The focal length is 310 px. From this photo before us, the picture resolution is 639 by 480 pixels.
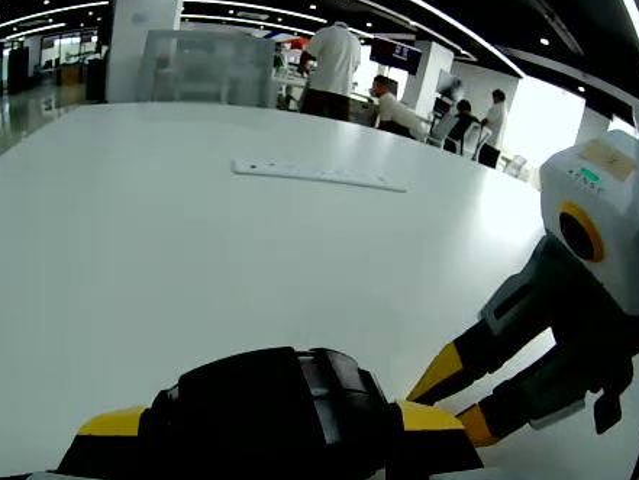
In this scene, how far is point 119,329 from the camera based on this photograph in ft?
0.506

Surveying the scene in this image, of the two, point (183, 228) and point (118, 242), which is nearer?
point (118, 242)

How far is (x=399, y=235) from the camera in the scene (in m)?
0.360

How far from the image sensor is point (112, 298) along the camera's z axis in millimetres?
172

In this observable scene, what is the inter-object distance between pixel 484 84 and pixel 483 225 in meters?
6.513

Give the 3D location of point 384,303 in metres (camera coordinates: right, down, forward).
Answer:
(0.054, 0.052, 0.247)

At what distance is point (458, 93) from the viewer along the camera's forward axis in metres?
4.730

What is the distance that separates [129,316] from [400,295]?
0.215m

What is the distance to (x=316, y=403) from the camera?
73 mm

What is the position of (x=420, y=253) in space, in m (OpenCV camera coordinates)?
(0.116, 0.014, 0.338)

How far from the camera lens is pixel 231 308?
0.651 ft

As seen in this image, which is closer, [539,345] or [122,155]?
[539,345]

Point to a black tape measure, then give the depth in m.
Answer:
(270,450), 0.061 m

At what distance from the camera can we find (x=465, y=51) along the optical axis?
4908 mm

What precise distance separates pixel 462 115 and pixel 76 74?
601.7 cm

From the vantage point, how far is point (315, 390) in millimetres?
76

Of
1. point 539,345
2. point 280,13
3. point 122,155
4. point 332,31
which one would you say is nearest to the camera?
point 539,345

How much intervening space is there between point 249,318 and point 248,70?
1.002 m
